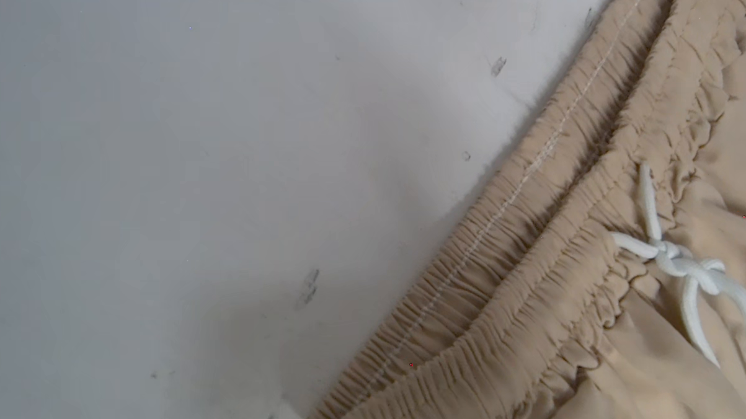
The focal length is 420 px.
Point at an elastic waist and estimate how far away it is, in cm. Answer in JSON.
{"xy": [457, 379], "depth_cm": 13.6}
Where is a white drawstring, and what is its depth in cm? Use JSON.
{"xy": [701, 273], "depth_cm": 16.4}
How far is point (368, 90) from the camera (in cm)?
14.3
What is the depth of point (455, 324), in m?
0.145
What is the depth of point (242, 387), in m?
0.122
